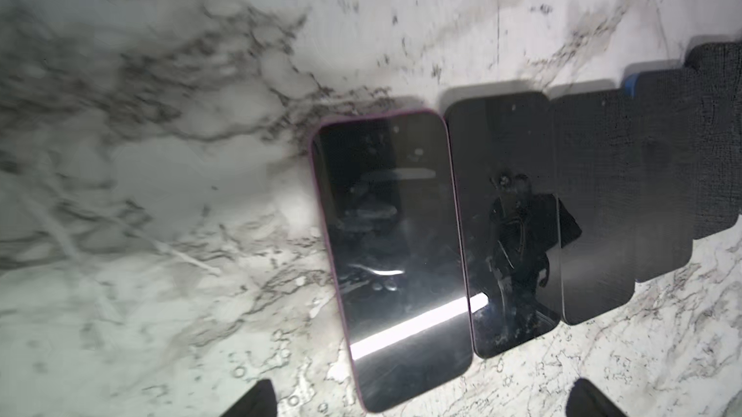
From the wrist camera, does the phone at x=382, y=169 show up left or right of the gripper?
Left
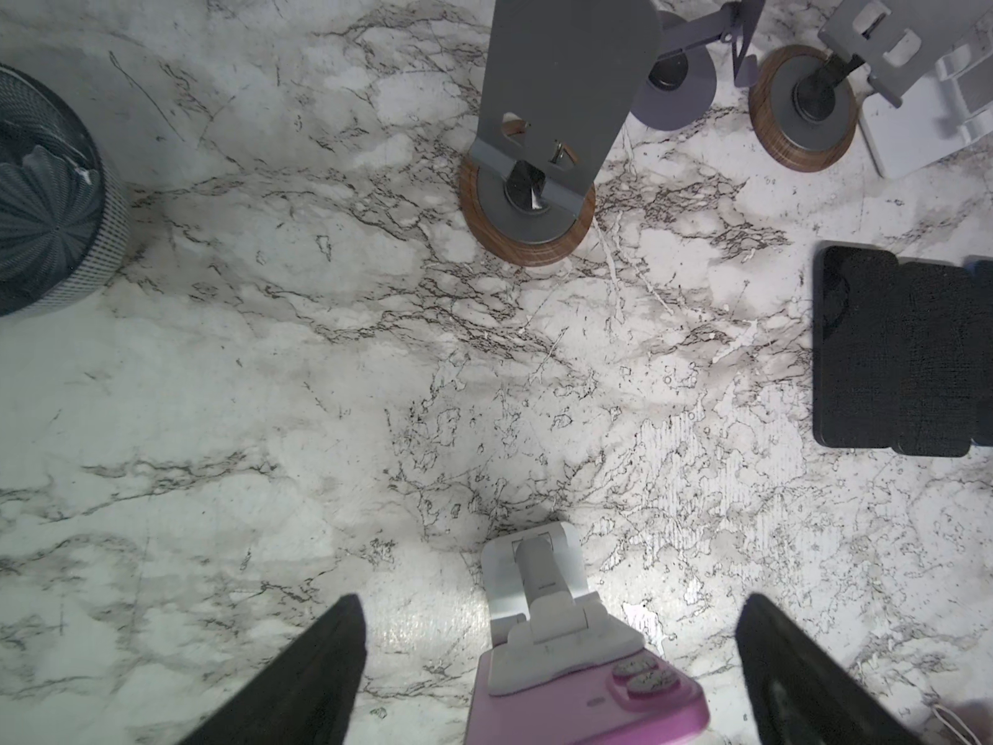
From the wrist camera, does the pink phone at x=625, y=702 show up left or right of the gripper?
Right
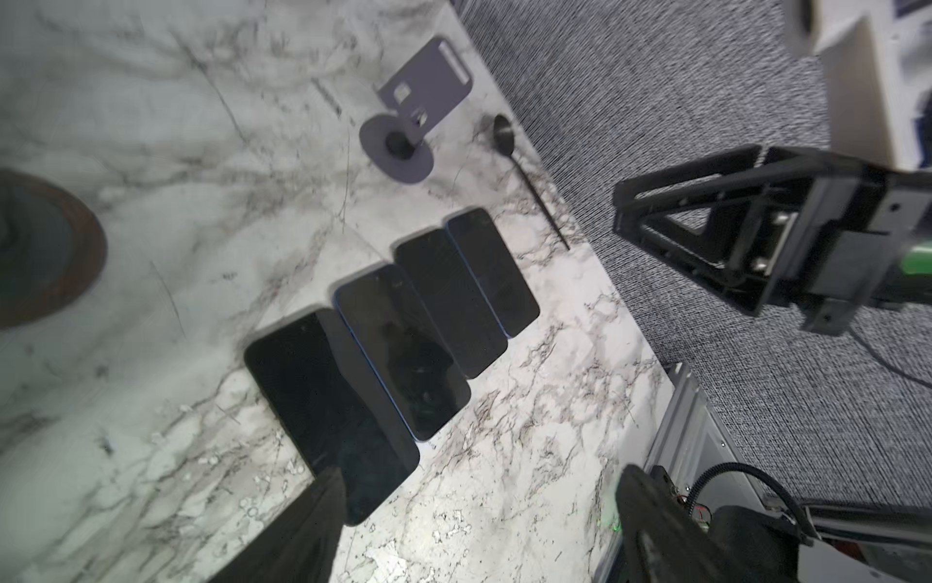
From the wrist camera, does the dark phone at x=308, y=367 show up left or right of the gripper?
Left
